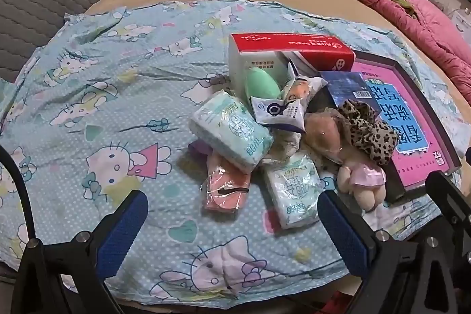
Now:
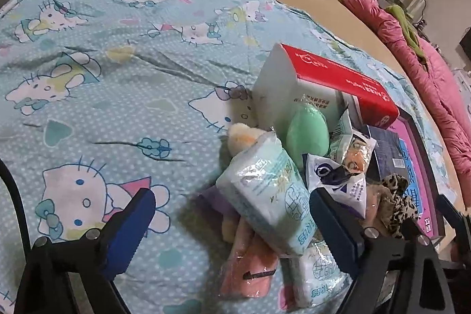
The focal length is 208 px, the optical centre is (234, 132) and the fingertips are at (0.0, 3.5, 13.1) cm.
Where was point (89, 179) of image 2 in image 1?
[117, 153]
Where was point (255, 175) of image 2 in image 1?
[206, 112]
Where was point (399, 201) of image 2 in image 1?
[362, 122]
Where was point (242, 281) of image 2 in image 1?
[219, 195]
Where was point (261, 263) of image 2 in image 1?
[232, 180]
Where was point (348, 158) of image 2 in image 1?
[289, 93]
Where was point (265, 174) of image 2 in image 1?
[213, 110]
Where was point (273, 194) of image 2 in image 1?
[219, 121]
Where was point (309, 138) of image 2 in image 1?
[257, 89]
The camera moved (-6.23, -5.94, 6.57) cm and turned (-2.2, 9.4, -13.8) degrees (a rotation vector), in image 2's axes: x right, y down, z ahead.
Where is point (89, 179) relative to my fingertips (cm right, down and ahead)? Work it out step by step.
In image 1: (117, 153)
Lens distortion: too large to triangulate
Depth ≈ 13.4 cm
Right of the camera ≈ -11.6 cm
Down from the camera ≈ 3.7 cm
From the fingertips = (right, down, depth) - fingertips = (-11.6, 3.7, 13.4) - (0.0, 3.5, 13.1) = (-11.6, 0.2, 0.3) cm
Between the fingers? no
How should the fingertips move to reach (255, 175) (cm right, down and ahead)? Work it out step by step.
In image 1: (206, 112)
Lens distortion: small
Corrected for the turn = (206, 112) rotated by (2.2, -9.4, 13.8) degrees = (177, 93)
Disparity in y = 93 - 175 = -82 px
Pixels from centre = 93 - 132 = -39 px
Depth = (focal length * move down - pixels from centre * move ahead) / disparity = (208 * (-5.94) - (-39) * 6.57) / (-82) = (-1235.52 - (-256.23)) / (-82) = -979.29 / (-82) = 11.9 cm
Right of the camera = (x - centre x) * depth / focal length = (255 - 234) * 11.9 / 208 = 1.2 cm
Down from the camera = (y - centre y) * depth / focal length = (175 - 132) * 11.9 / 208 = 2.5 cm
From the fingertips = (right, down, depth) - fingertips = (1.2, 2.5, 11.9) - (0.0, 3.5, 13.1) = (1.2, -1.0, -1.2) cm
Between the fingers? maybe
